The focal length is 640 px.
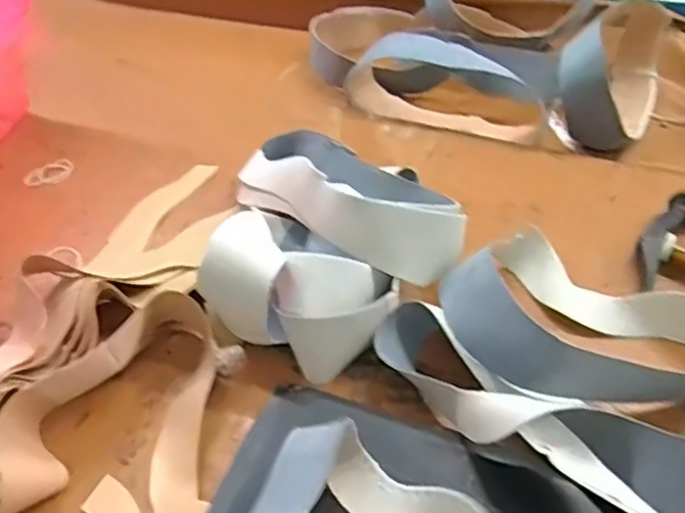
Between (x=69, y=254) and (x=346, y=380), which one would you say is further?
(x=69, y=254)

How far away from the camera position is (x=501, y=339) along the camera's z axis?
447mm

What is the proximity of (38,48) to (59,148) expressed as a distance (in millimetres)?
181

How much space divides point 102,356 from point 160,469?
0.092m

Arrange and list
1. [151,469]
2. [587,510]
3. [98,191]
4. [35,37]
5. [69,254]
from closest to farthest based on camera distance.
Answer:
[587,510] < [151,469] < [69,254] < [98,191] < [35,37]

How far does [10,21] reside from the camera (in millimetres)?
704

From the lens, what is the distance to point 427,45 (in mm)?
742

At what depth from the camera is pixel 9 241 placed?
63.8cm

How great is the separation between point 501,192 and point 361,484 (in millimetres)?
357

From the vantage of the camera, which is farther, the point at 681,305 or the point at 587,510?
the point at 681,305

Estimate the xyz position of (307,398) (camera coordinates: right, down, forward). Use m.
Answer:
(-0.026, 0.103, 0.467)

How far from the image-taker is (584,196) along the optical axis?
0.642 metres

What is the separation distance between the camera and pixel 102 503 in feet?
1.424

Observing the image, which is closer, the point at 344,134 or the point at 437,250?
the point at 437,250

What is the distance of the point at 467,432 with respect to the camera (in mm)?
425

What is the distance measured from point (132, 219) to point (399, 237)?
0.297 metres

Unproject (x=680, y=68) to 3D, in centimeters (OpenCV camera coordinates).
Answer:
(41.5, -23.0, 78.9)

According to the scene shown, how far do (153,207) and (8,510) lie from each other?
1.079 ft

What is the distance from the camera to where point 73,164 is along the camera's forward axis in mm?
717

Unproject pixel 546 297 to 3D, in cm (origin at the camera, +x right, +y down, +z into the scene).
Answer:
(17.1, 3.5, 54.1)

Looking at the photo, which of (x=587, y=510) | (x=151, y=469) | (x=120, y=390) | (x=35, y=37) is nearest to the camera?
(x=587, y=510)

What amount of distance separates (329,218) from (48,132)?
1.398 ft

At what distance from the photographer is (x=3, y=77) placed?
73.3 cm
